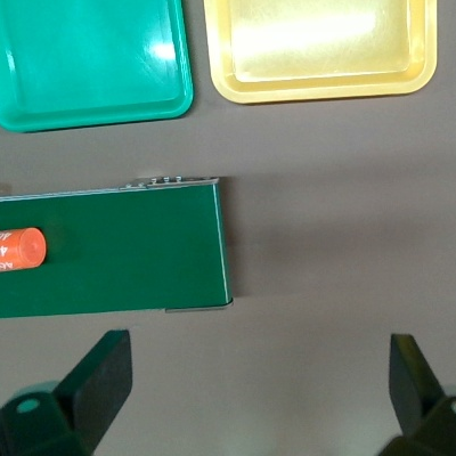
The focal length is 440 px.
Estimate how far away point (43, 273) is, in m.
0.530
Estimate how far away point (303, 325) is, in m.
0.611
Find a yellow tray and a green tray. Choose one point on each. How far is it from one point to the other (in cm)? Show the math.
Yellow tray: pixel (319, 84), depth ≈ 53.6 cm
Green tray: pixel (86, 113), depth ≈ 54.8 cm
Gap across the image ≈ 29.3 cm
Depth gap = 54.8 - 53.6 = 1.2 cm
Straight-line distance = √(gap across the image² + depth gap²) = √(29.3² + 1.2²) = 29.3 cm
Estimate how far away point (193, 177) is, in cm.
57.4
